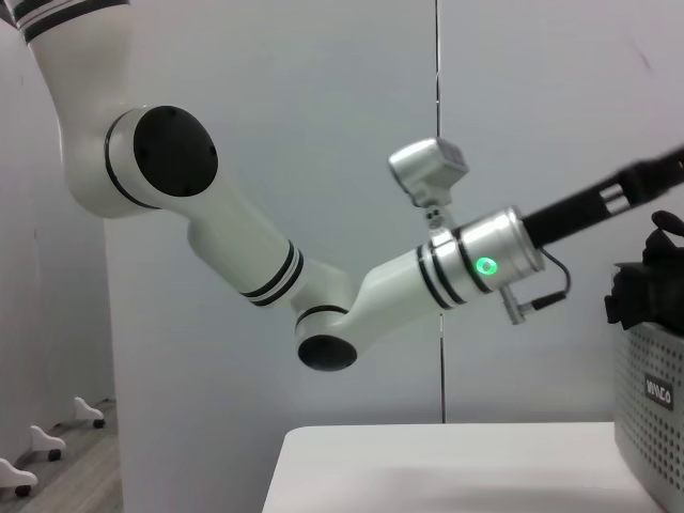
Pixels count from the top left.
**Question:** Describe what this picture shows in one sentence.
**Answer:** A white robot arm with black bands reaches over a white table in front of pale grey panels, with a perforated basket holding something black on the right.

**Question:** How much distance separates the camera from the surface at (346, 136)? Reply in plain English.
**Answer:** Roughly 78.6 centimetres from the viewpoint.

**Question:** Need depth of the basket wall @ (652, 429) from the camera. Reply in plain English.
**Answer:** Around 57.4 centimetres.

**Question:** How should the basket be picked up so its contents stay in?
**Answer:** Keep it upright, supported from both sides.

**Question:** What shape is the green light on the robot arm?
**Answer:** The green light is a round ring.

